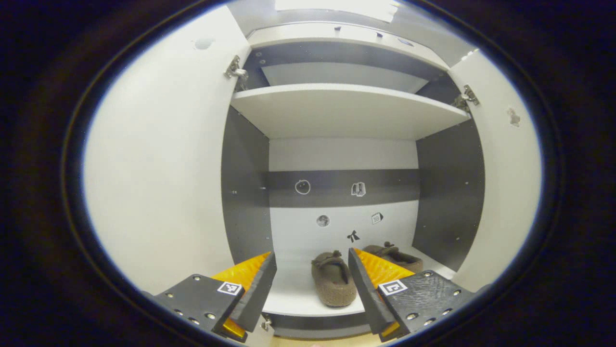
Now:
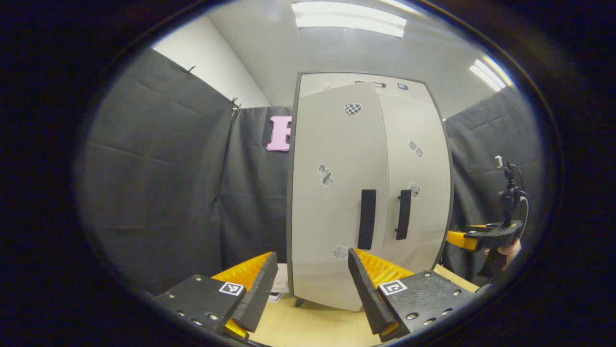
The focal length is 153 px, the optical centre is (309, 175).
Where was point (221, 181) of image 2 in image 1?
hidden
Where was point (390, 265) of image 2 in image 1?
on the gripper
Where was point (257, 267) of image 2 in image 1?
on the gripper
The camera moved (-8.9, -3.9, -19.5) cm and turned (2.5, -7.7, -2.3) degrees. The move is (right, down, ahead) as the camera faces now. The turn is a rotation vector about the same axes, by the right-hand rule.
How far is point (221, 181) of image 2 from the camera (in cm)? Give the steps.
Match in image 1: hidden, so can't triangulate
Depth ≈ 101.6 cm
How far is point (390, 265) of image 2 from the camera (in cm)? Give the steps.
Match in image 1: it moves with the camera, so can't triangulate
Depth ≈ 9.0 cm
